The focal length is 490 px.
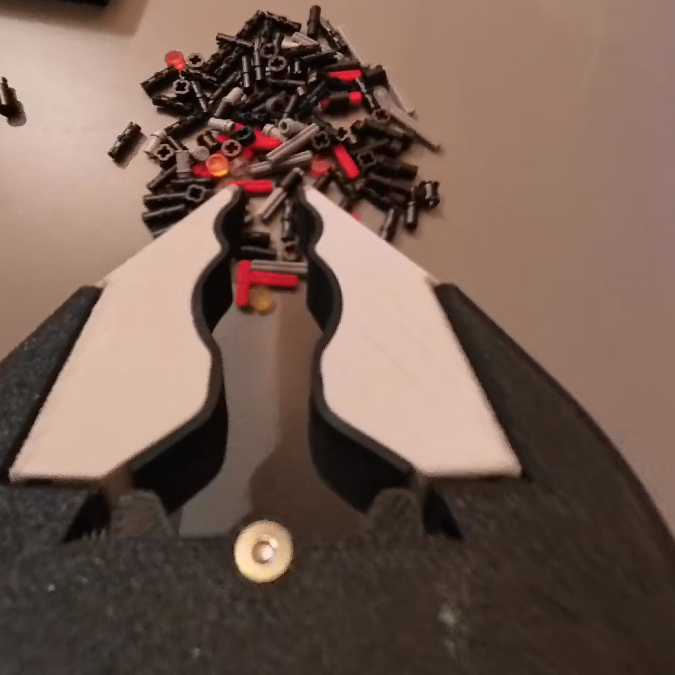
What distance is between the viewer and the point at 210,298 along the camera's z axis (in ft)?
0.324

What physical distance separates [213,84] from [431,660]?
0.187 meters

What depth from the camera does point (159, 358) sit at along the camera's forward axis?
79 mm

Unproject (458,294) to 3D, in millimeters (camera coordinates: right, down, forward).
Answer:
(22, -10, 98)

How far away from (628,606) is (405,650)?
26 millimetres

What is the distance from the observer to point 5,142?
0.547 feet

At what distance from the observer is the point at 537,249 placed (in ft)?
0.592

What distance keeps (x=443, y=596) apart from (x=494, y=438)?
0.081 ft

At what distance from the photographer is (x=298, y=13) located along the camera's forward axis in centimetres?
18.9

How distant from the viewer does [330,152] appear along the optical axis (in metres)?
0.178

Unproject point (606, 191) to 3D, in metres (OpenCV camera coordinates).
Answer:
(0.097, -0.056, 0.187)

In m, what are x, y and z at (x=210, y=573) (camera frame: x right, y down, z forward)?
(-0.014, 0.023, 0.055)

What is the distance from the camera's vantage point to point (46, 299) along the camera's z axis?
0.524ft

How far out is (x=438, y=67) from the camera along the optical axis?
19.1cm

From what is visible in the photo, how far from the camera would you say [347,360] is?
0.272 feet
